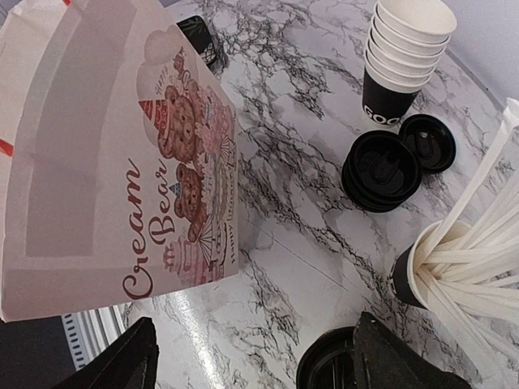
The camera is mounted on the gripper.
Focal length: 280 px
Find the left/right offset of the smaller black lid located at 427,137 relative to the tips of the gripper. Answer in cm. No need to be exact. right by 26 cm
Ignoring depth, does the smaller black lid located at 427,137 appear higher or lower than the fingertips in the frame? higher
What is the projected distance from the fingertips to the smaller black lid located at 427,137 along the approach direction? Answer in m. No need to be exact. roughly 0.29 m
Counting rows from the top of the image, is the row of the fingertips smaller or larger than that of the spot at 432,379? smaller
